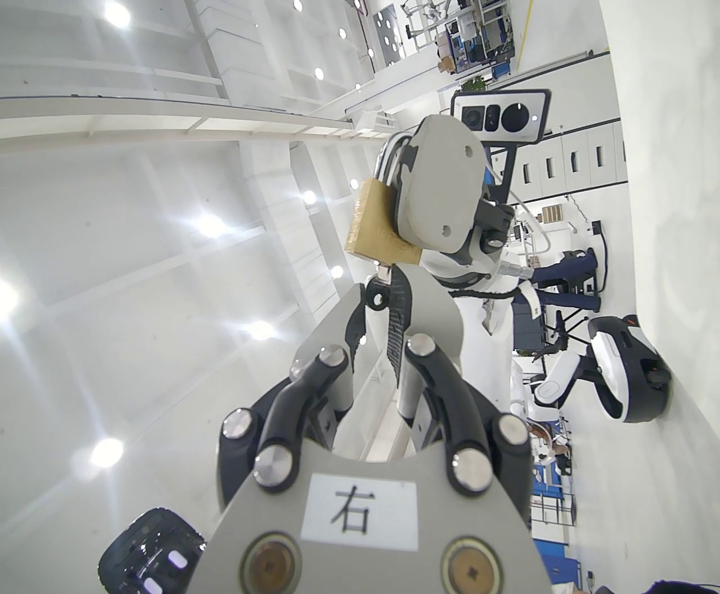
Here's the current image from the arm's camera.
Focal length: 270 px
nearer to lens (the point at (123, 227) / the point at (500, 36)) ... the point at (123, 227)
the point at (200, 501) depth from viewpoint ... 3.39m
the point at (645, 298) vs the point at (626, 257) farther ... the point at (626, 257)
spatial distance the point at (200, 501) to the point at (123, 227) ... 3.76m
